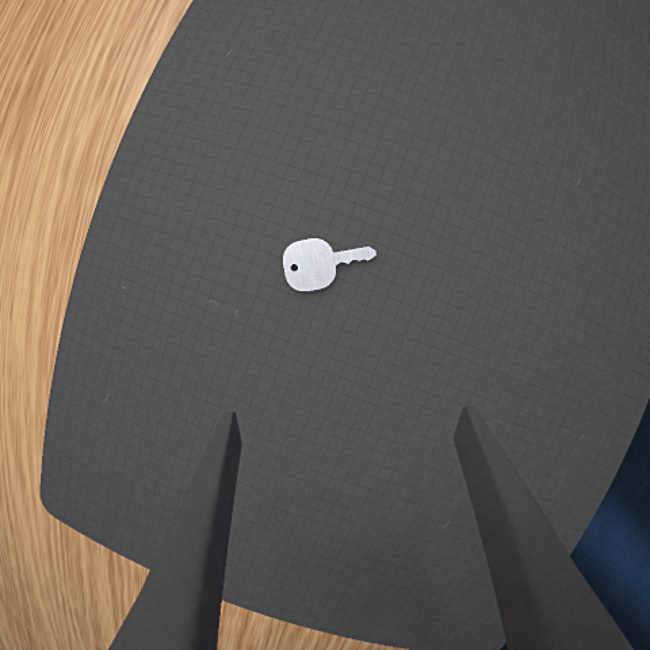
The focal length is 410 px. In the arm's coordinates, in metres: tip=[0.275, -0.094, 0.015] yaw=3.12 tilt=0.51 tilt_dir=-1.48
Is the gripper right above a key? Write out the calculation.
Key: at (317, 263)
Going straight down, the gripper lands at: (346, 364)
Offset right in the picture ≈ -0.015 m
Offset up in the picture ≈ 0.054 m
Picture right, in the arm's axes = (cos(yaw), sin(yaw)) = (cos(3.12), sin(3.12)) = (-1.000, 0.022)
Picture up, in the arm's axes = (-sin(yaw), cos(yaw)) = (-0.022, -1.000)
Move = offset right × picture right + offset up × picture up = -0.015 × (-1.000, 0.022) + 0.054 × (-0.022, -1.000) = (0.014, -0.054) m
Target = tip + move = (0.275, -0.094) + (0.014, -0.054) = (0.289, -0.148) m
Distance to move = √(0.014² + (-0.054)²) = 0.056 m
Lined up (within 0.02 m)? 0.056 ≥ 0.02, so no
